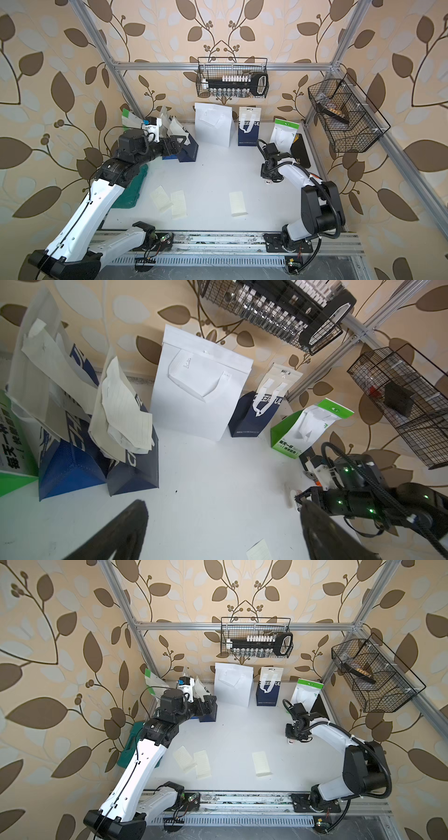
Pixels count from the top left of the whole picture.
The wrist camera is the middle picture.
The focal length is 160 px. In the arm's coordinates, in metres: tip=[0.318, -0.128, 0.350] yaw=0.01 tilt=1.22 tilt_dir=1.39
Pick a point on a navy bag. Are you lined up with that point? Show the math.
Navy bag: at (135, 476)
Spot straight below the gripper: (149, 546)
Gap right in the picture ≈ -0.064 m
Gap up in the picture ≈ 0.097 m
Picture right, in the arm's axes = (cos(yaw), sin(yaw)) = (cos(0.01), sin(0.01)) = (1.000, 0.010)
Picture up, in the arm's axes = (-sin(yaw), cos(yaw)) = (-0.010, 1.000)
Move = gap right × picture right + gap up × picture up = -0.064 × (1.000, 0.010) + 0.097 × (-0.010, 1.000) = (-0.065, 0.096) m
Goal = tip + move = (0.318, -0.128) + (-0.065, 0.096) = (0.253, -0.032) m
Length of the move = √((-0.065)² + 0.096²) = 0.116 m
Lined up (within 0.02 m)? 0.116 ≥ 0.02, so no
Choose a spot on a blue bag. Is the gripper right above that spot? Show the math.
Blue bag: at (70, 464)
Spot straight below the gripper: (149, 546)
Gap right in the picture ≈ -0.167 m
Gap up in the picture ≈ 0.096 m
Picture right, in the arm's axes = (cos(yaw), sin(yaw)) = (cos(0.01), sin(0.01)) = (1.000, 0.010)
Picture up, in the arm's axes = (-sin(yaw), cos(yaw)) = (-0.010, 1.000)
Move = gap right × picture right + gap up × picture up = -0.167 × (1.000, 0.010) + 0.096 × (-0.010, 1.000) = (-0.168, 0.094) m
Goal = tip + move = (0.318, -0.128) + (-0.168, 0.094) = (0.150, -0.034) m
Length of the move = √((-0.168)² + 0.094²) = 0.193 m
Lined up (within 0.02 m)? 0.193 ≥ 0.02, so no
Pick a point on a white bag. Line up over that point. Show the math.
White bag: at (191, 374)
Spot straight below the gripper: (149, 546)
Gap right in the picture ≈ -0.014 m (as if seen from straight overhead; perspective puts the point's pixel right of the landing spot)
Gap up in the picture ≈ 0.316 m
Picture right, in the arm's axes = (cos(yaw), sin(yaw)) = (cos(0.01), sin(0.01)) = (1.000, 0.010)
Picture up, in the arm's axes = (-sin(yaw), cos(yaw)) = (-0.010, 1.000)
Move = gap right × picture right + gap up × picture up = -0.014 × (1.000, 0.010) + 0.316 × (-0.010, 1.000) = (-0.017, 0.316) m
Goal = tip + move = (0.318, -0.128) + (-0.017, 0.316) = (0.301, 0.188) m
Length of the move = √((-0.017)² + 0.316²) = 0.316 m
Lined up before moving (within 0.02 m)? 0.316 ≥ 0.02, so no
